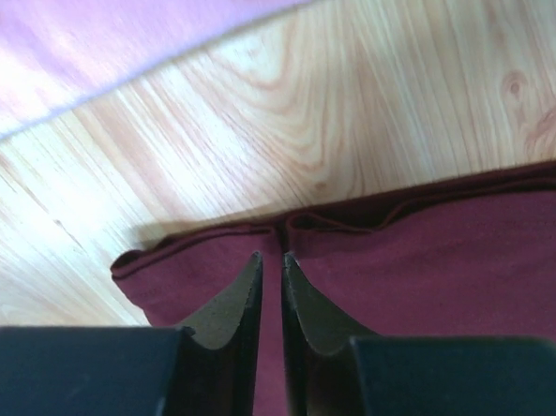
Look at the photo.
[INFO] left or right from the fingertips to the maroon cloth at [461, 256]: Right
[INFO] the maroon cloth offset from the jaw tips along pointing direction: 0.009 m
